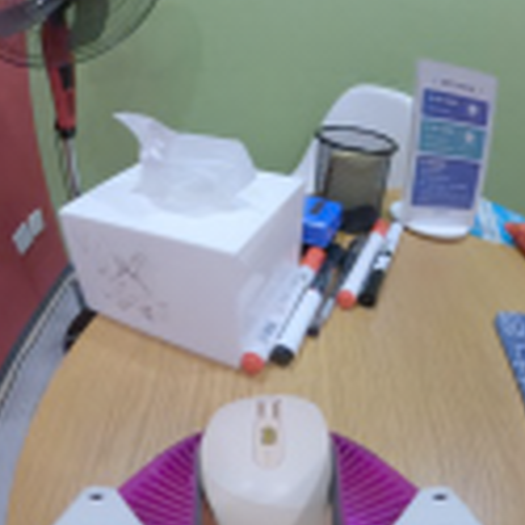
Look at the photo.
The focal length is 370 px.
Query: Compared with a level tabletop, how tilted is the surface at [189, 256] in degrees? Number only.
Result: 88
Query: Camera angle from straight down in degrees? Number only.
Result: 55
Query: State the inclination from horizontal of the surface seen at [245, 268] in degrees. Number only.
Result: 89
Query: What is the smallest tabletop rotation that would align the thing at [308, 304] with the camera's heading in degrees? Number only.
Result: 24
